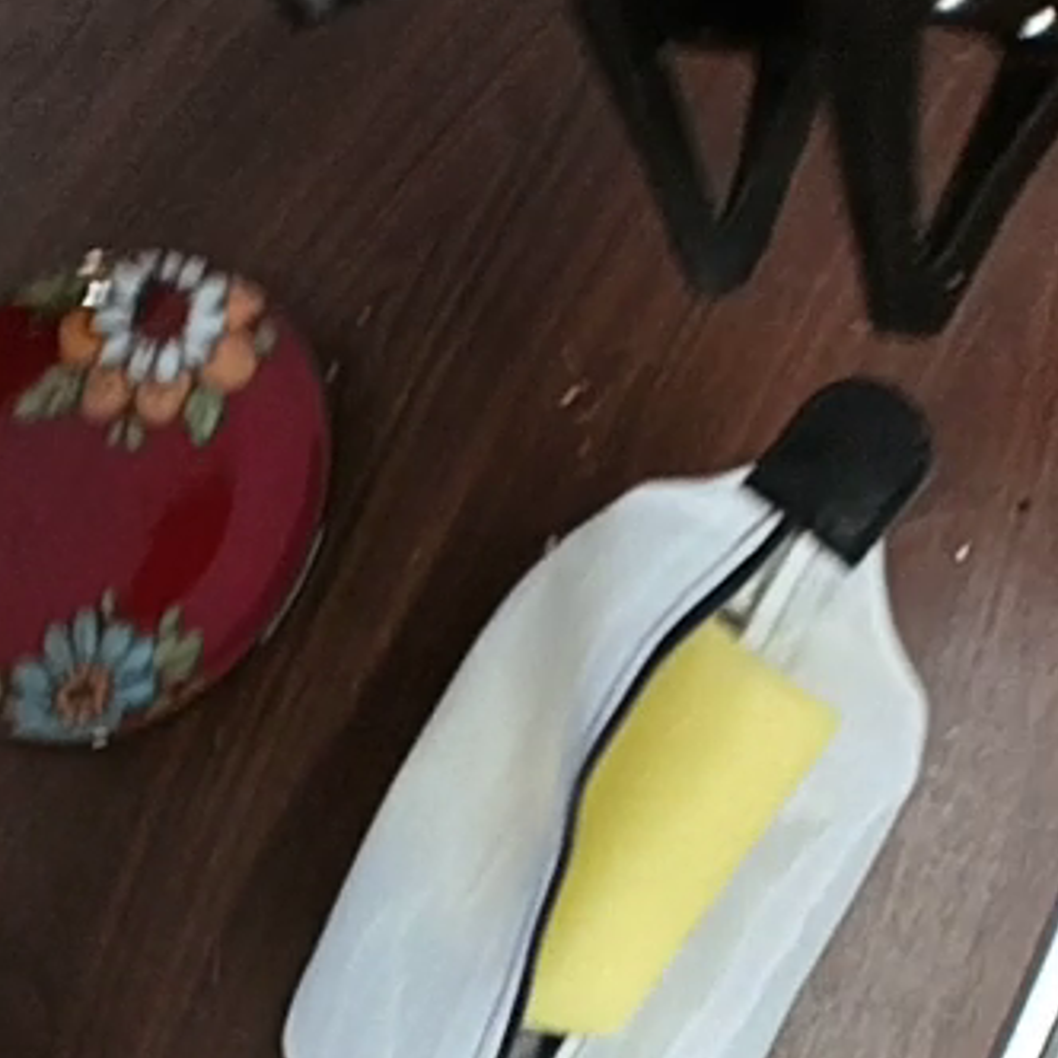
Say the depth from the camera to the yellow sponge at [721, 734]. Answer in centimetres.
20 cm.
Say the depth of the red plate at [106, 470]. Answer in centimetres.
30 cm.
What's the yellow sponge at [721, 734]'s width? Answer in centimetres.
3 cm.
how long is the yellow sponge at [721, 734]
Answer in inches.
3 in.
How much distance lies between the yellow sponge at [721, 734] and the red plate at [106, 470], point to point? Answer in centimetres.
22 cm.
